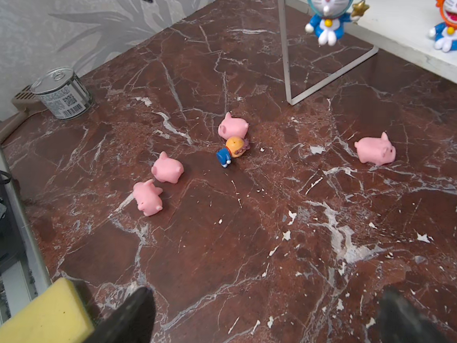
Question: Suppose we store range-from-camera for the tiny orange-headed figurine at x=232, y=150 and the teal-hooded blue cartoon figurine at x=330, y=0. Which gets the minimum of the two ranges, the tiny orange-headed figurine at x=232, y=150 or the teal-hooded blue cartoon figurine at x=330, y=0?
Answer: The teal-hooded blue cartoon figurine

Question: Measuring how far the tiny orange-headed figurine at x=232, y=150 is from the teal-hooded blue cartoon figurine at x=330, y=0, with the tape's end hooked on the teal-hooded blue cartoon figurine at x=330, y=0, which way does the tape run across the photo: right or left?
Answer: Left

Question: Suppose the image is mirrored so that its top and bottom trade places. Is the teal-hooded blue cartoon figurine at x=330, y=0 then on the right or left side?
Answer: Right

